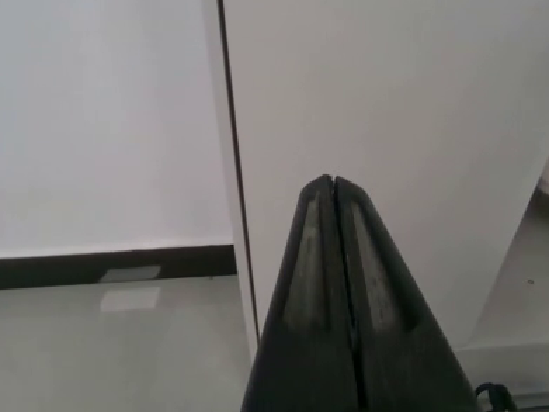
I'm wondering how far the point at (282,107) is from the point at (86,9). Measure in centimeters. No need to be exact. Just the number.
37
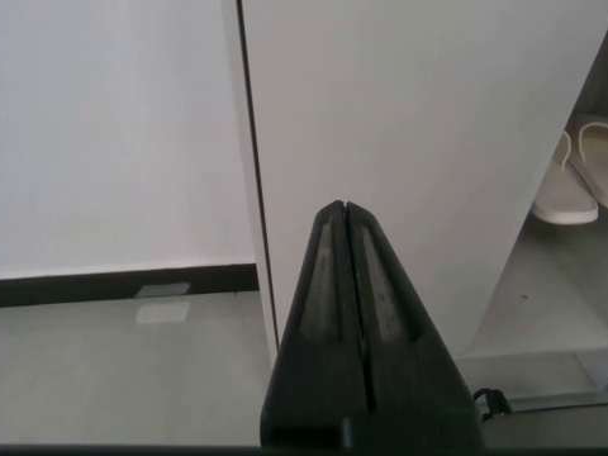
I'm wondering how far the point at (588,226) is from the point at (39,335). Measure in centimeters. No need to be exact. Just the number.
108
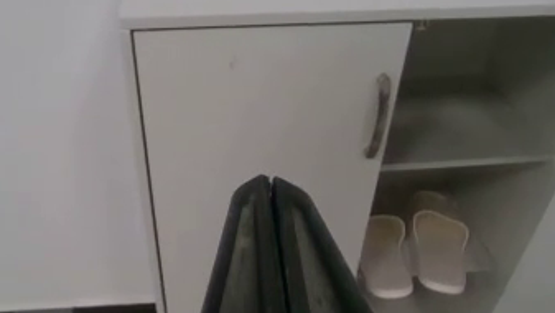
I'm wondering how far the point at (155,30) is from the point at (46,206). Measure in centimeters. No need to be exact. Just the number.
60
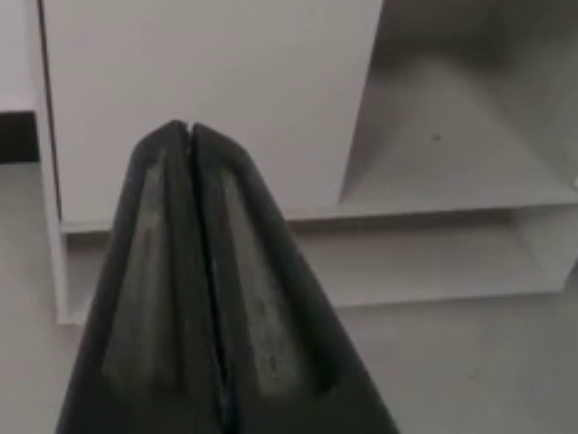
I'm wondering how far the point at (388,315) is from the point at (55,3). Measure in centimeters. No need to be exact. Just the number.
53
